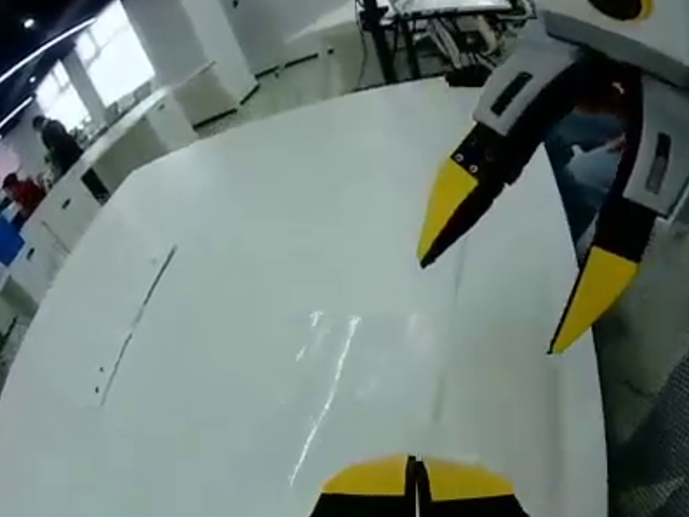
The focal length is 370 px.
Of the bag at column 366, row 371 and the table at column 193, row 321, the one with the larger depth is the table.
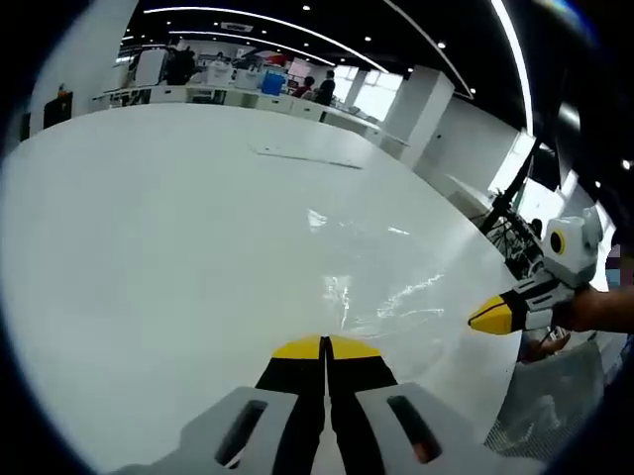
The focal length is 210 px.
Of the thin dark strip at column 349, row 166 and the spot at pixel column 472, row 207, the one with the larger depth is the spot at pixel column 472, row 207.
